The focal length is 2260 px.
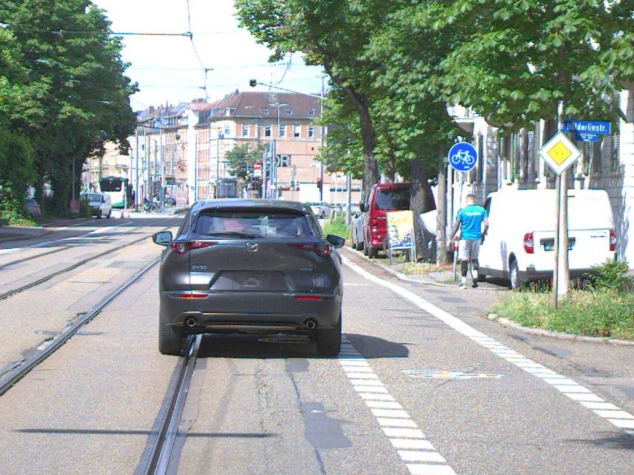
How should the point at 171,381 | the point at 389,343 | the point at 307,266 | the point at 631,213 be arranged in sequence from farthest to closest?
the point at 631,213, the point at 389,343, the point at 307,266, the point at 171,381

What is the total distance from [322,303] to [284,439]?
21.2 feet

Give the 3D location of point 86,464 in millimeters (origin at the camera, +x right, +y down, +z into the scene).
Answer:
(-1333, 1301, 13011)

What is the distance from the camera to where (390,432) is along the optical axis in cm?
1511

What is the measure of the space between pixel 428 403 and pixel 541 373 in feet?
11.6

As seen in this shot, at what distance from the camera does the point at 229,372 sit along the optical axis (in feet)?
65.7

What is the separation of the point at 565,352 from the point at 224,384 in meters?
6.73

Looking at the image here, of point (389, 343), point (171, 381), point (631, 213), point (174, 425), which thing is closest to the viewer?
point (174, 425)

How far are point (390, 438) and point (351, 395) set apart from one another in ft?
10.4

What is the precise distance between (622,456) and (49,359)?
829 cm

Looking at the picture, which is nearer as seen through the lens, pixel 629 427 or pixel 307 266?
pixel 629 427

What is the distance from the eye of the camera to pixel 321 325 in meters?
21.0

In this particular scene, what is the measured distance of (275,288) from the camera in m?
21.1

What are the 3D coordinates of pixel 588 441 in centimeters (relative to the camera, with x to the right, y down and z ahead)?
(184, 137, 1530)

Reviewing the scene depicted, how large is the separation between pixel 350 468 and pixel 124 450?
151 centimetres

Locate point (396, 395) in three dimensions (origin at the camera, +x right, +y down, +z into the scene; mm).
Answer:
(636, 1263, 18155)

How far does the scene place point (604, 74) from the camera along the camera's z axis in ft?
99.5

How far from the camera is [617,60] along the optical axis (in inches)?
1211

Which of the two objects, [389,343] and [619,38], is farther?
[619,38]

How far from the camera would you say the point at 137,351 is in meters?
22.5

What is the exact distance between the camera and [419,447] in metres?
14.4

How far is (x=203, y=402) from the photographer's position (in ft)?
55.8

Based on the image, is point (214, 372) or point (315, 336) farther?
point (315, 336)
